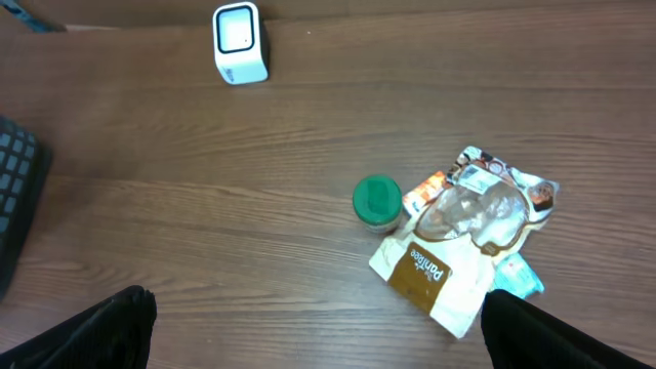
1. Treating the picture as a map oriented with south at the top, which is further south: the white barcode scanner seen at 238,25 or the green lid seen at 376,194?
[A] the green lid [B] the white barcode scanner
B
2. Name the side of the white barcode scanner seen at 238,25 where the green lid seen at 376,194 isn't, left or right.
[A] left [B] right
A
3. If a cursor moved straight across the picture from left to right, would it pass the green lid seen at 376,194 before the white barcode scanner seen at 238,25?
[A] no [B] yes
A
